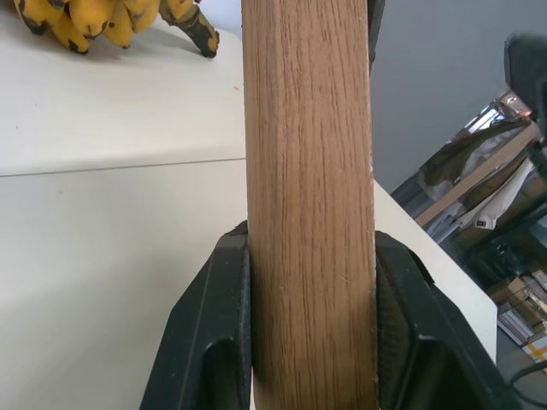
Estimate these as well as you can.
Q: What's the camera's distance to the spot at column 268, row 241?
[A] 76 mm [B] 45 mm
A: [A]
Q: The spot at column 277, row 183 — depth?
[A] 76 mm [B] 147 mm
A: [A]
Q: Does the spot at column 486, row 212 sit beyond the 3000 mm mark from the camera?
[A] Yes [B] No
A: [B]
